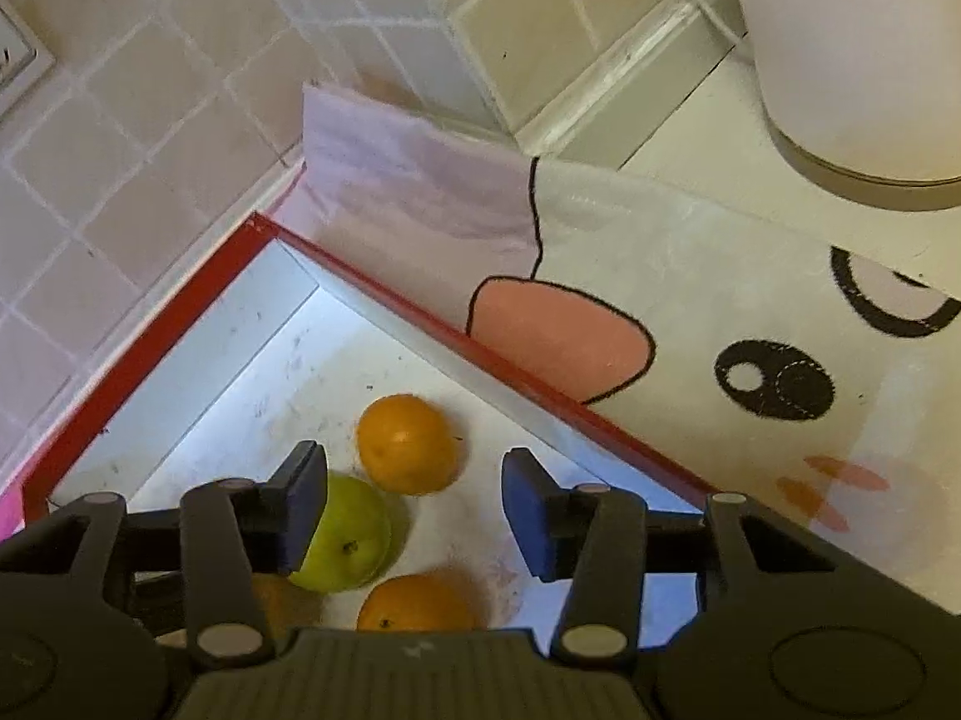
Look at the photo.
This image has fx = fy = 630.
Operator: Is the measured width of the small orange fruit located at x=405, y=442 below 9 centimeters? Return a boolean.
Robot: true
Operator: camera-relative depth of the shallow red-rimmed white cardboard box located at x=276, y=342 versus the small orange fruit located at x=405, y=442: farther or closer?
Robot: farther
